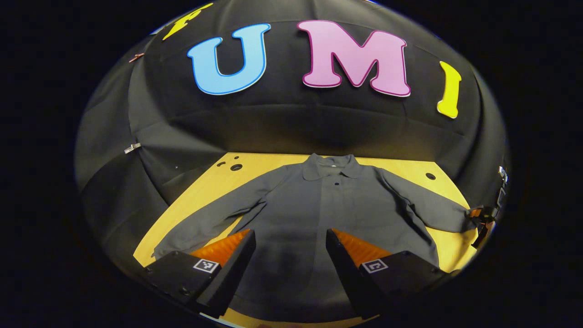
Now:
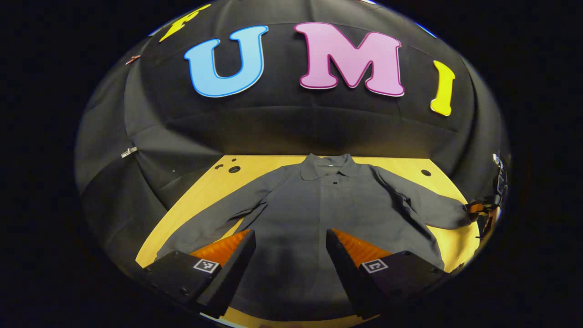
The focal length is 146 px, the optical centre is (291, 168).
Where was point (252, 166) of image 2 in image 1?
[254, 165]
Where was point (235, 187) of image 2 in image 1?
[236, 185]
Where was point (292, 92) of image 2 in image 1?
[295, 90]
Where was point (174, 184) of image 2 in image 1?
[176, 181]
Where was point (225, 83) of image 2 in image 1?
[228, 81]
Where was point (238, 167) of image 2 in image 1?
[240, 165]
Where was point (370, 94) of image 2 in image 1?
[375, 94]
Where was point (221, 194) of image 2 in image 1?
[221, 192]
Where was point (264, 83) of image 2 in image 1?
[266, 81]
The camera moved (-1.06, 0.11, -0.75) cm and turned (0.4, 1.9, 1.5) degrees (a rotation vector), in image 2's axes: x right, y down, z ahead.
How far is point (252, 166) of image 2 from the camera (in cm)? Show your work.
In image 1: (254, 165)
Lens distortion: small
Without the rotation = (254, 165) rotated by (-0.4, -1.9, -1.5) degrees = (249, 167)
Shift in x = 249 − 252 = -3 px, too small to triangulate
Depth ≈ 58.4 cm
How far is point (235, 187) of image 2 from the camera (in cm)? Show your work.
In image 1: (236, 185)
Lens distortion: small
Without the rotation = (236, 185) rotated by (-0.4, -1.9, -1.5) degrees = (231, 188)
Shift in x = 231 − 235 = -4 px, too small to triangulate
Depth ≈ 47.4 cm
